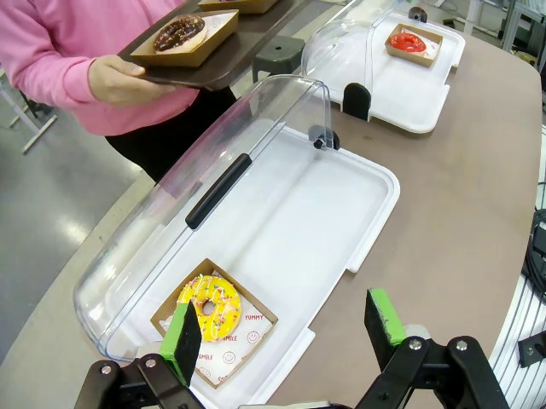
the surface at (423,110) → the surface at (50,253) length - 2100 millimeters
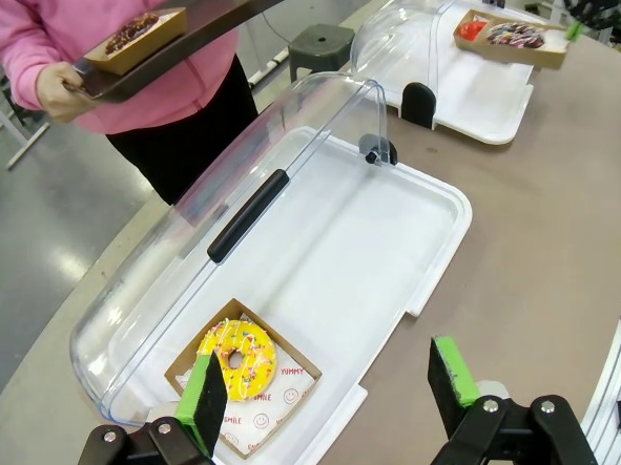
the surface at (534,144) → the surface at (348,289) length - 381 millimeters
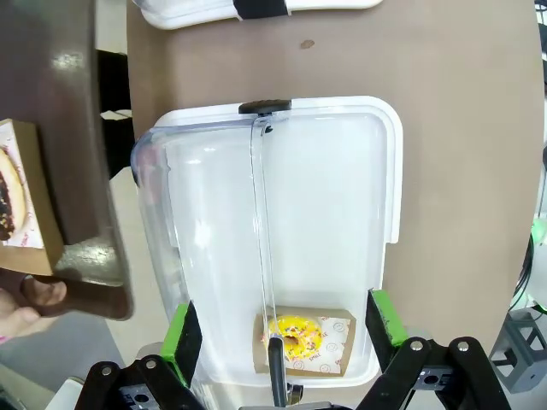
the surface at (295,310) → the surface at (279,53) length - 346 millimeters
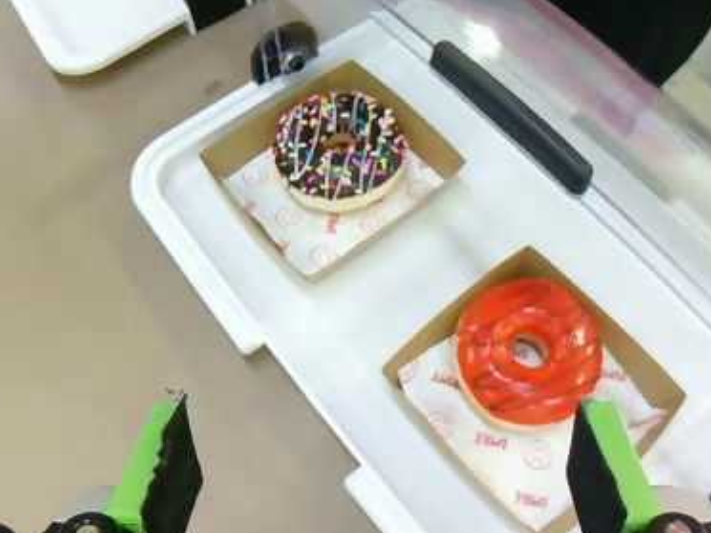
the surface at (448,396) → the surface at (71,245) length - 293 millimeters
